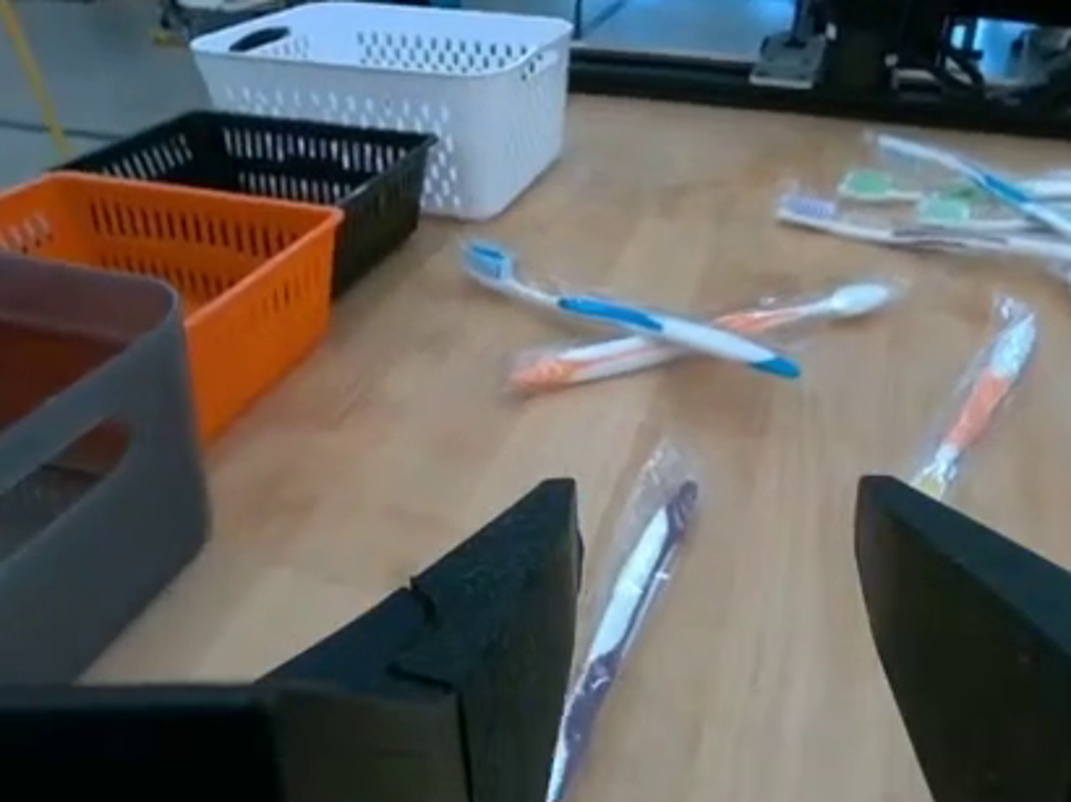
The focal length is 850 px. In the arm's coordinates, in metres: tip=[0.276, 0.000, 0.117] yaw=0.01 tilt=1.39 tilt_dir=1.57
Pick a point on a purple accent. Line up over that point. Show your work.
Purple accent: at (633, 565)
Where the gripper would land: below the picture
Offset right in the picture ≈ -0.004 m
Offset up in the picture ≈ 0.112 m
Picture right, in the arm's axes = (cos(yaw), sin(yaw)) = (cos(0.01), sin(0.01)) = (1.000, 0.010)
Picture up, in the arm's axes = (-sin(yaw), cos(yaw)) = (-0.010, 1.000)
Move = offset right * picture right + offset up * picture up = -0.004 * (1.000, 0.010) + 0.112 * (-0.010, 1.000) = (-0.005, 0.112) m
Target = tip + move = (0.276, 0.000) + (-0.005, 0.112) = (0.271, 0.112) m
Length of the move = sqrt((-0.005)^2 + 0.112^2) = 0.112 m
Lined up before moving (within 0.02 m)? 0.112 >= 0.02, so no
